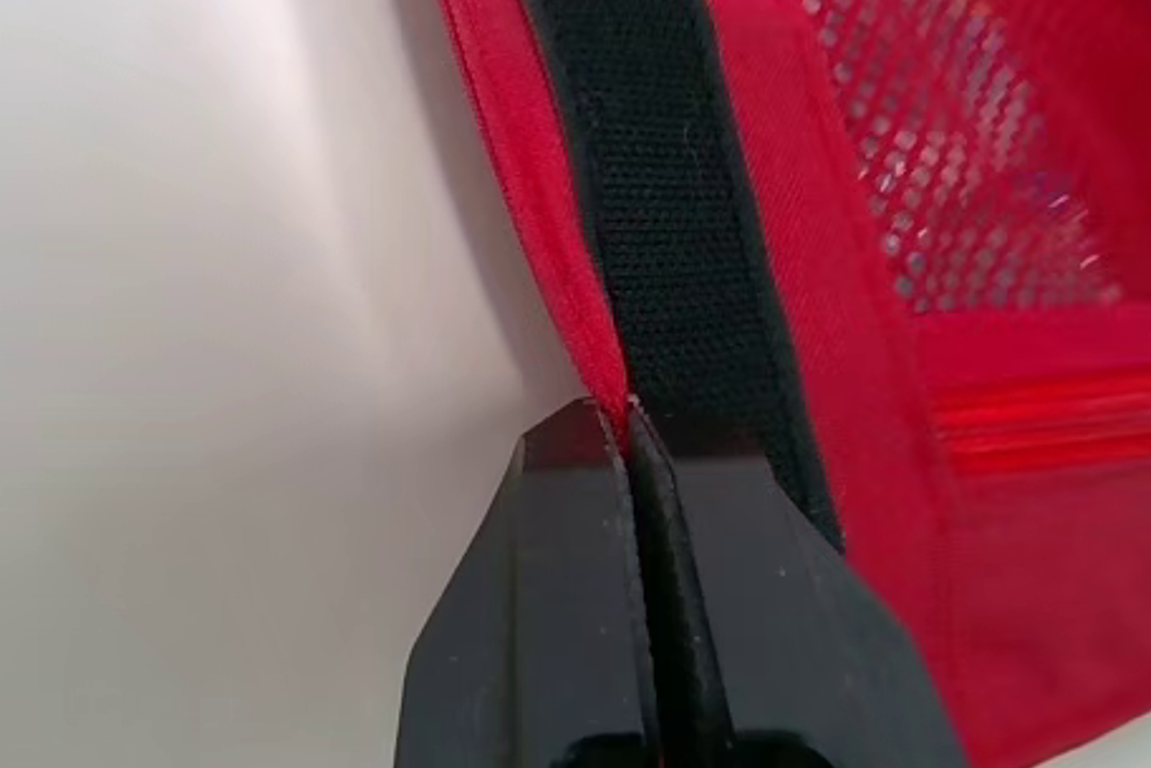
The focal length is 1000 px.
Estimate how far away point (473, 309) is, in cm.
10.8
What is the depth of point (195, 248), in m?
0.099
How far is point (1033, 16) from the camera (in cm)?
16.9
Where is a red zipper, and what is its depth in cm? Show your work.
Position in the image: (1119, 415)
Edge pixels: (1131, 373), (1140, 456)
Size in pixels = sqrt((1140 - 1131)**2 + (456 - 373)**2) = 83 px
Physical size ~ 1.2 cm
Depth = focal length * physical size / size in pixels = 1000 * 1.2 / 83 = 14.5 cm
